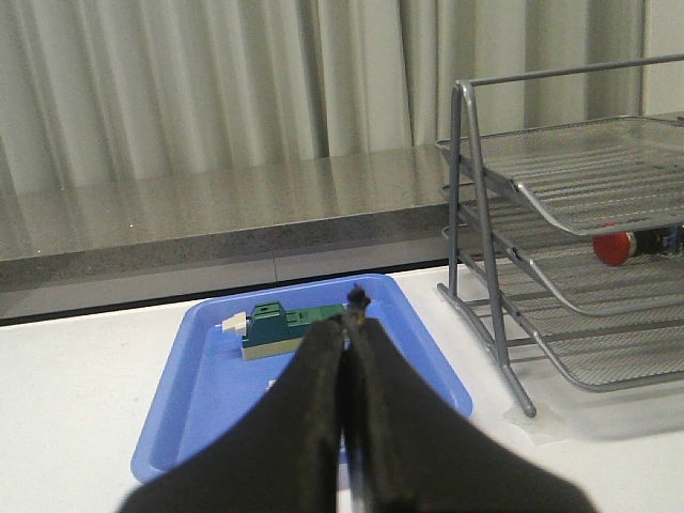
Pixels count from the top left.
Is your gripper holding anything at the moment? No, I don't see anything held in my gripper.
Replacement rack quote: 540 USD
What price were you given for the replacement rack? The replacement rack was quoted at 540 USD.
Ranking the point at (528, 260) and the point at (193, 353) by distance from the camera, which comes out farther? the point at (193, 353)
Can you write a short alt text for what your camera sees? A blue tray with green parts lies on a white table beside a grey metal wire rack, with pale curtains behind.
Work out how far the tray at (204, 374) is from the camera's viewpoint. Roughly is fine. Say it as you would aloud. fifty-five centimetres
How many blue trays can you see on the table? I can see one blue tray on the table.
What distance separates the point at (393, 290) from the tray at (204, 374)? Roughly is fine. Say it as you would aloud. twenty-three centimetres
